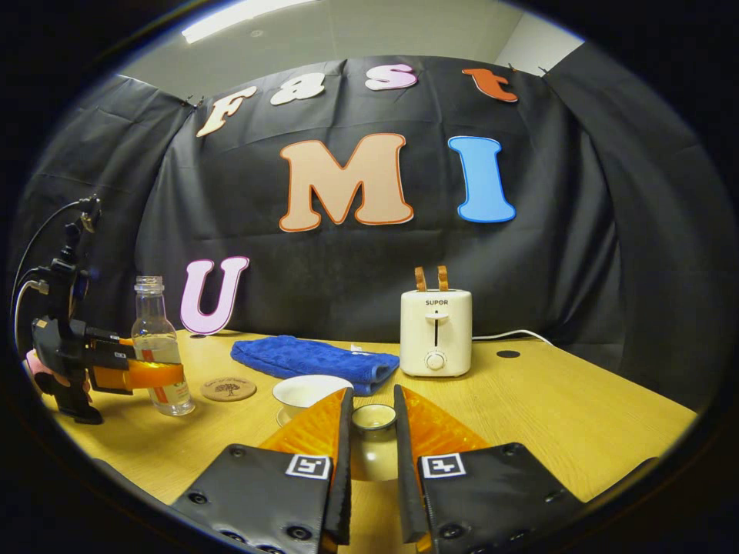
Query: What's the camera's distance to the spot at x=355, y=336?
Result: 28.0 inches
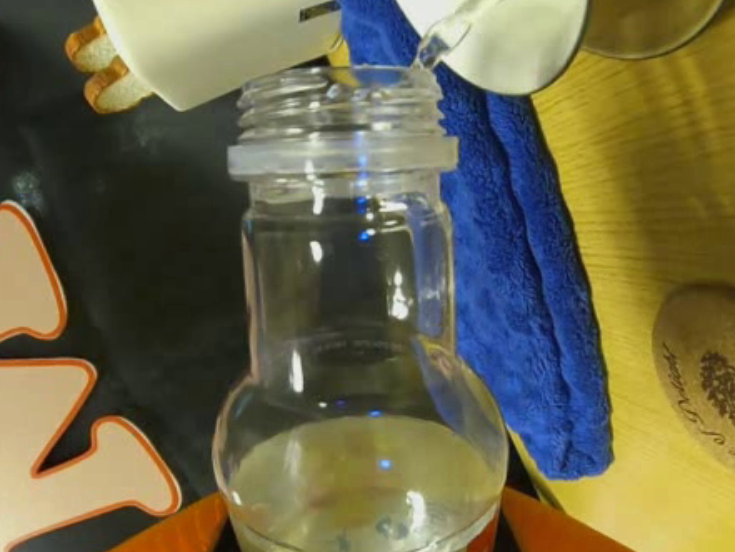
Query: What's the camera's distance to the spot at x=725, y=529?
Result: 8.3 inches
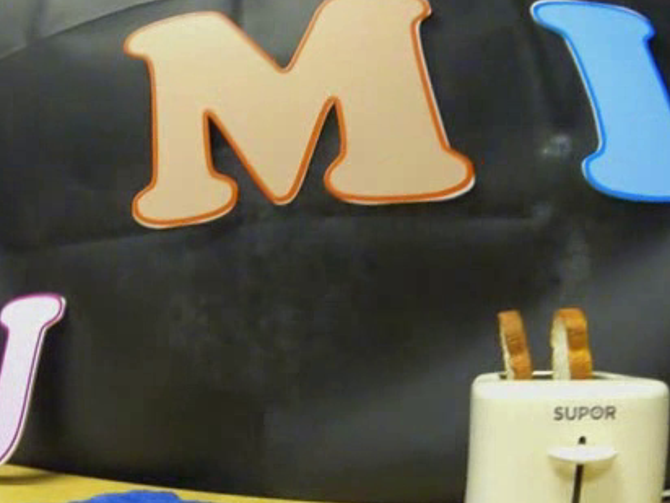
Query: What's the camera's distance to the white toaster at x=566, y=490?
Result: 10.0 inches
